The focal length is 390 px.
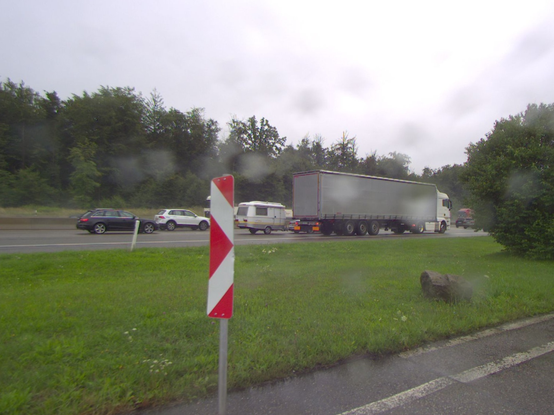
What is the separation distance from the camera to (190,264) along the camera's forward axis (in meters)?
10.7

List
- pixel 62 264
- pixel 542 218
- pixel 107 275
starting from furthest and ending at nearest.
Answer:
pixel 542 218, pixel 62 264, pixel 107 275

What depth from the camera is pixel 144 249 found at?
12.1 meters

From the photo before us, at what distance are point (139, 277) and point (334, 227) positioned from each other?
1618 centimetres

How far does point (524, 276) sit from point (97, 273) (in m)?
9.26

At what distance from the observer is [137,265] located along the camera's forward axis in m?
10.5

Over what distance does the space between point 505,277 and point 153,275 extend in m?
7.26

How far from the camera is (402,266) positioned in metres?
9.54

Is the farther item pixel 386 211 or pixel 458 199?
pixel 386 211

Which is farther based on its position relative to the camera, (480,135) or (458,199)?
(458,199)

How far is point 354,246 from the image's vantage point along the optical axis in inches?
614

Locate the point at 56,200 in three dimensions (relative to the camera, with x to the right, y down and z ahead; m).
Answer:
(-39.29, -1.21, 73.02)

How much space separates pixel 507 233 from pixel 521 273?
5.58 metres

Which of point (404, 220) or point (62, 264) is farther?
point (404, 220)

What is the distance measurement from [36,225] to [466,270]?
2831 cm

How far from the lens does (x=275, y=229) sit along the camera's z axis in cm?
2493

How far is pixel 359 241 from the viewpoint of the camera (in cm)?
1791

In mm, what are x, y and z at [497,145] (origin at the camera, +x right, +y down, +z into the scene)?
(7990, -2176, 13435)

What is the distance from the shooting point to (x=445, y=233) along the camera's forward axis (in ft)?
81.2

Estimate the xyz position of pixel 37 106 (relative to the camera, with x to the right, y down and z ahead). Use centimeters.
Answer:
(-4841, -1974, 8338)

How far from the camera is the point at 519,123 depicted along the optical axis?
1236 cm

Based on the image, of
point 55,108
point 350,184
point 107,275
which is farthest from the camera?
point 55,108

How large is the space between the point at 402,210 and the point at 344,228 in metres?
6.85
